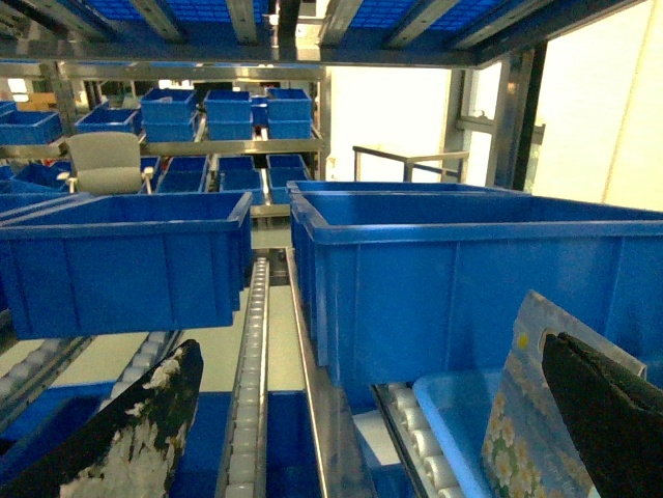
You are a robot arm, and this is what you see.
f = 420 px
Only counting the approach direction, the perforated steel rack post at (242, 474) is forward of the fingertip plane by 13.3 cm.
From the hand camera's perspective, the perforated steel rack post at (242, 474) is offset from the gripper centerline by 26.8 cm down.
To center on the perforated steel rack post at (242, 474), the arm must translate left.
